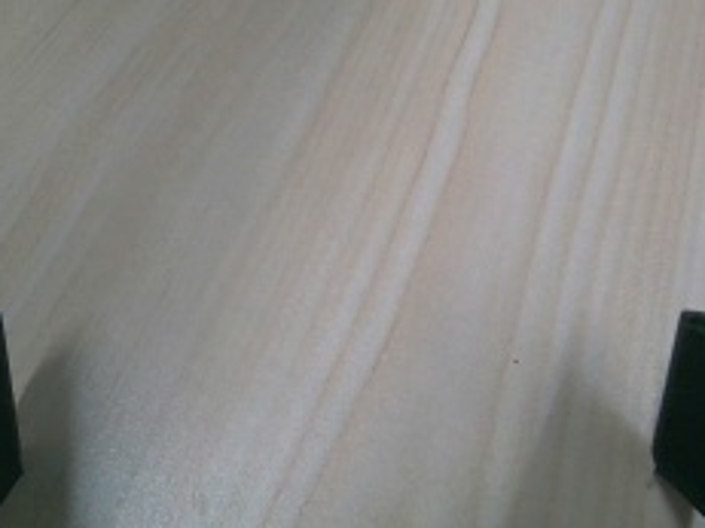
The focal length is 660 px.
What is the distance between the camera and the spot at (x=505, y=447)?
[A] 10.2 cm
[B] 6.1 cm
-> [A]
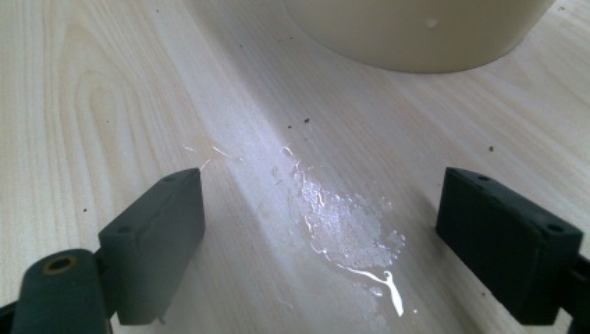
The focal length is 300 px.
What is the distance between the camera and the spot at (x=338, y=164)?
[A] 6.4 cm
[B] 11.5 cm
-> [B]
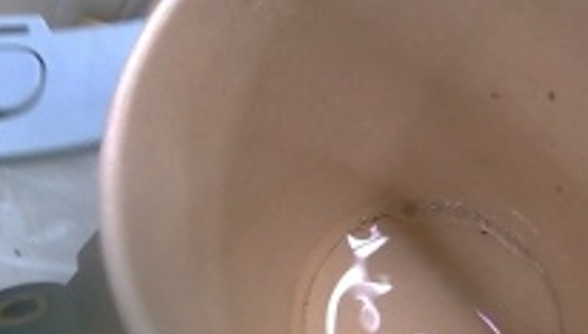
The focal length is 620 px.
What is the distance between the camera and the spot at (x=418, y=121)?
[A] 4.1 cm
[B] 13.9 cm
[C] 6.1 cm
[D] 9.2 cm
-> [B]
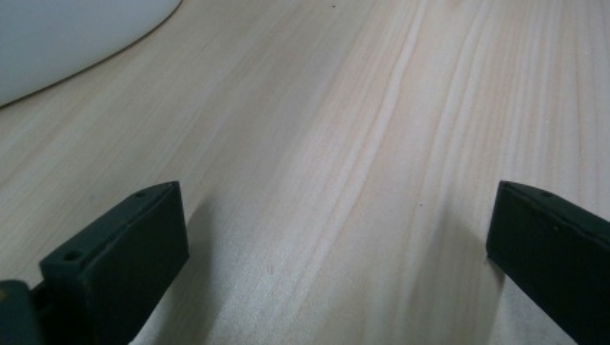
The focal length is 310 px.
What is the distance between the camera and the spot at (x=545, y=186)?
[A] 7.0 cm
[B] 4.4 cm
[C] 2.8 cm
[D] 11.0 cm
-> [D]
